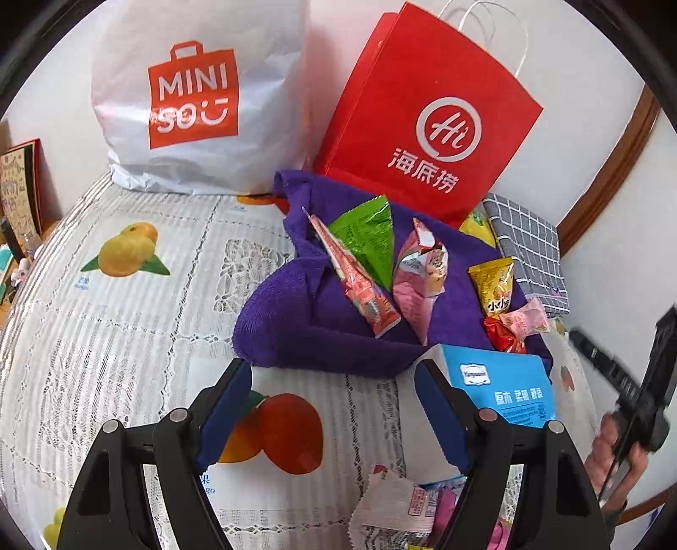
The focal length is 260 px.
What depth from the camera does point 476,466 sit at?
0.051 m

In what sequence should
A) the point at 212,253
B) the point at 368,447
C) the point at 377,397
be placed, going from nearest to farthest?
the point at 368,447 < the point at 377,397 < the point at 212,253

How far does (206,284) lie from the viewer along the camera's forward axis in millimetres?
181

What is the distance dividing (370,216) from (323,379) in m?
0.138

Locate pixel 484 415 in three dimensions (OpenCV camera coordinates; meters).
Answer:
(0.050, 0.040, 0.069)

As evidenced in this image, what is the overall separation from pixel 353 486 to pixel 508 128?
39.7 cm

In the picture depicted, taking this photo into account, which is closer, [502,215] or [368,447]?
[368,447]

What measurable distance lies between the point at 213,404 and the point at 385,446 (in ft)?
0.429

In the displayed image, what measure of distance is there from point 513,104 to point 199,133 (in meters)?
0.347

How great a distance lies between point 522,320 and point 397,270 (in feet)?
0.688

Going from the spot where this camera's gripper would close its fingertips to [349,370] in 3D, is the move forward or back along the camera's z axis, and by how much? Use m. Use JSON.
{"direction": "forward", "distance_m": 0.046}

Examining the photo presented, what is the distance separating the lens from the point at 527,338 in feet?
0.914

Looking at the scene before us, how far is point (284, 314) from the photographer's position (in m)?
0.151

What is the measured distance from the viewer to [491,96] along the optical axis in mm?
190

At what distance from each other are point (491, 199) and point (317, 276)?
392mm

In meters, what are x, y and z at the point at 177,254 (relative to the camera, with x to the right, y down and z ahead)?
(-0.129, -0.032, 0.185)

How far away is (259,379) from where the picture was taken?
0.507ft

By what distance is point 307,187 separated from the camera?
25.3 centimetres

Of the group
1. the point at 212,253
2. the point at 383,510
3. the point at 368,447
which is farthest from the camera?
the point at 212,253

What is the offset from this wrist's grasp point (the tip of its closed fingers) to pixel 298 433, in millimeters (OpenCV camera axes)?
(-22, 51, 12)

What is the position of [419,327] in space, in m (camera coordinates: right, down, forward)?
(0.074, 0.029, 0.216)

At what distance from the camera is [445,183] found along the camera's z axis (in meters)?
0.291

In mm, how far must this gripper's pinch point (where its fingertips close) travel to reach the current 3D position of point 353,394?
58

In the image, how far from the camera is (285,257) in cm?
22.8

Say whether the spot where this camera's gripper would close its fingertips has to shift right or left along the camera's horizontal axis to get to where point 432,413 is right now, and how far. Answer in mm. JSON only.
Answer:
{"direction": "right", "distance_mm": 39}

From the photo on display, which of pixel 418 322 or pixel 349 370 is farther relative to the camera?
pixel 418 322

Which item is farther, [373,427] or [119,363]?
[373,427]
